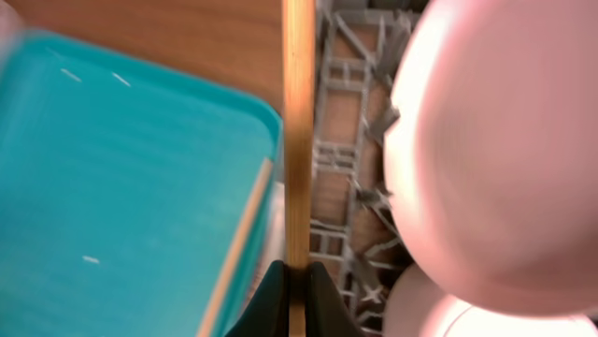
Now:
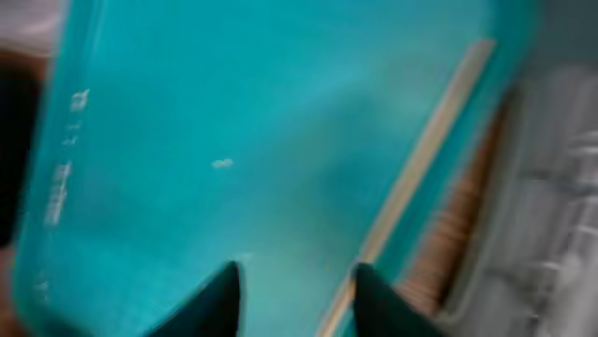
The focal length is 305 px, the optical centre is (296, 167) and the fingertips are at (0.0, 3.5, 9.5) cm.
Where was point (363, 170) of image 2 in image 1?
[200, 259]
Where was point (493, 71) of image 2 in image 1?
[273, 182]
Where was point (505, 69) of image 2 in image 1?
[278, 178]
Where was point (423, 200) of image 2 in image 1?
[244, 266]
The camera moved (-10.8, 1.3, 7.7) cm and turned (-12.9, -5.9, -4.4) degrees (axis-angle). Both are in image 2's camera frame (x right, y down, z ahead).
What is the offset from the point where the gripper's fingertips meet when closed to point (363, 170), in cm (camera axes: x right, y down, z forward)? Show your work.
Same point in image 1: (200, 259)
Lens distortion: small
Corrected for the turn = (200, 259) rotated by (12.9, 5.9, 4.4) degrees = (233, 180)
Shift in x = 233 - 363 = -130 px
Pixels from centre = 233 - 296 = -63 px
Depth = (focal length * move right - pixels from centre * move ahead) / shift = (305 * (-10.8) - (-63) * 7.7) / (-130) = (-3294 - (-485.1)) / (-130) = -2808.9 / (-130) = 21.6 cm
Right of the camera = (x - centre x) * depth / focal length = (363 - 296) * 21.6 / 305 = 4.7 cm
Down from the camera = (y - centre y) * depth / focal length = (170 - 167) * 21.6 / 305 = 0.2 cm
From the fingertips = (right, down, depth) - fingertips = (4.7, 0.2, 21.6) - (0.0, 3.5, 9.5) = (4.7, -3.3, 12.1) cm
Is that point where the fingertips would close? no
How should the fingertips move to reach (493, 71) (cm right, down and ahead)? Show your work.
Same point in image 1: (273, 182)
Lens distortion: small
Corrected for the turn = (273, 182) rotated by (12.9, 5.9, 4.4) degrees = (306, 112)
Shift in x = 306 - 493 = -187 px
Pixels from centre = 306 - 296 = 10 px
Depth = (focal length * move right - pixels from centre * move ahead) / shift = (305 * (-10.8) - 10 * 7.7) / (-187) = (-3294 - 77) / (-187) = -3371 / (-187) = 18.0 cm
Right of the camera: about 11.8 cm
Down from the camera: about -5.7 cm
From the fingertips = (right, down, depth) - fingertips = (11.8, -5.7, 18.0) - (0.0, 3.5, 9.5) = (11.8, -9.2, 8.5) cm
Is that point where the fingertips would close? no
